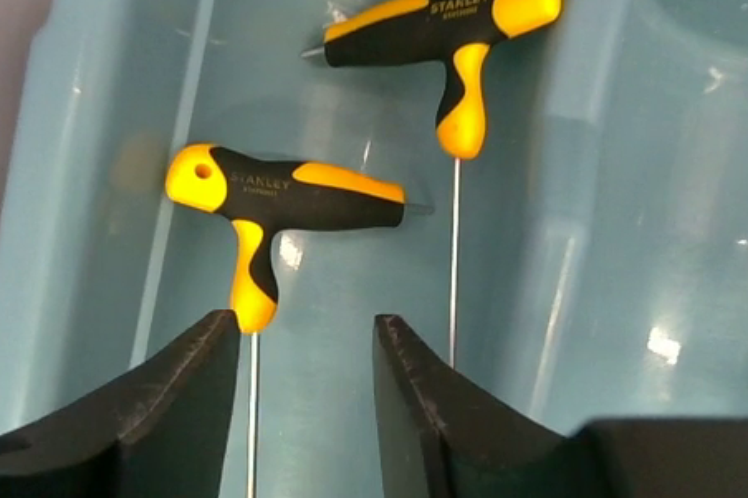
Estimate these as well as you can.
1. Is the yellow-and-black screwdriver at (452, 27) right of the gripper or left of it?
The answer is right.
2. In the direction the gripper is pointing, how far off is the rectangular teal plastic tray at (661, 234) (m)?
I'd say 0.052 m.
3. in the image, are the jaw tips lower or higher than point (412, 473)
The jaw tips are higher in the image.
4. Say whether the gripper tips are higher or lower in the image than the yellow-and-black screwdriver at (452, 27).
The gripper tips are lower in the image.
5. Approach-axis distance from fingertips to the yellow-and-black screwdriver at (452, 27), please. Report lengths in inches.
3.5 in more.
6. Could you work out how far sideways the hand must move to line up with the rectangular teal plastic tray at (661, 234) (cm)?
Around 11.0 cm right.
